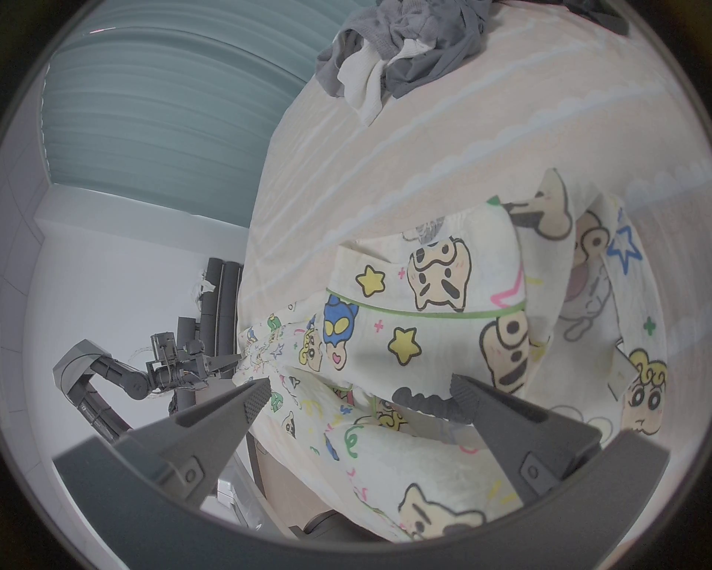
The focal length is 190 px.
[request] The point at column 234, row 158 is how far from the point at column 461, row 154? I need it in inches.
[reply] 72.2
[request] The point at column 198, row 305 is how far from the point at column 422, row 395? I need it in inches.
[reply] 88.2
[request] The point at column 393, row 229 is how far from the point at column 295, row 360? I need it in inches.
[reply] 6.5
[request] Can you tell how far the point at column 434, row 405 is from the camera? I need it in inches.
[reply] 3.6
[request] What's the front-to-back distance from the point at column 393, row 229 to the point at column 234, row 158, relative to the camera? I need it in inches.
[reply] 42.9
[request] From where this photo was taken, how far away is the point at column 461, row 154? I need it in inches.
[reply] 4.7
